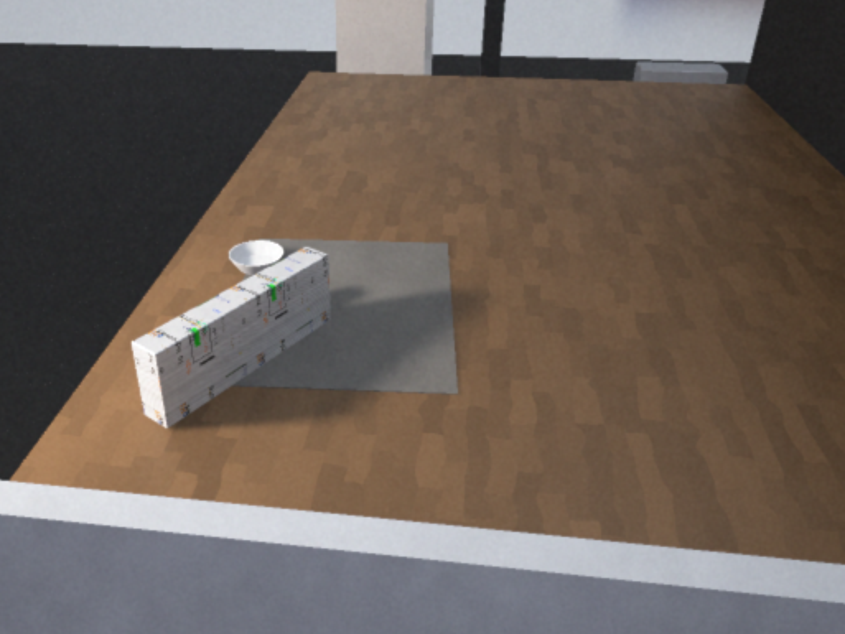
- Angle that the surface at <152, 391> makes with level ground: 90 deg
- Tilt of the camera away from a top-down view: 58 deg
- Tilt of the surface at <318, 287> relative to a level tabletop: 90 deg
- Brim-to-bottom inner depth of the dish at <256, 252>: 0.015 metres
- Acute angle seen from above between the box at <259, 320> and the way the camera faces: 33 deg
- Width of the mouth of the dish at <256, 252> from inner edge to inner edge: 0.067 metres
